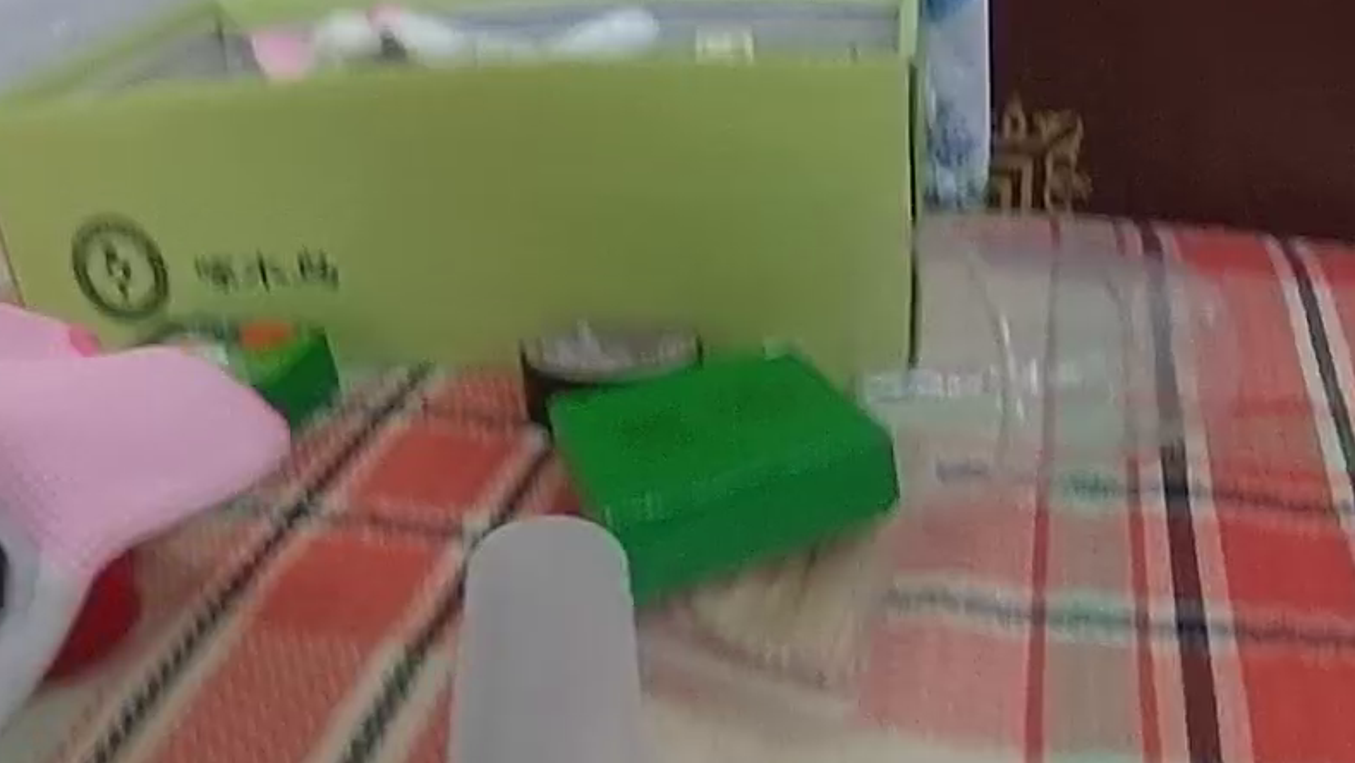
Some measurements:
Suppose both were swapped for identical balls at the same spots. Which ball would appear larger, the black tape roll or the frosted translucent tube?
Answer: the frosted translucent tube
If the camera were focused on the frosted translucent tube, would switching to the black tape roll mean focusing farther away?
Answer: yes
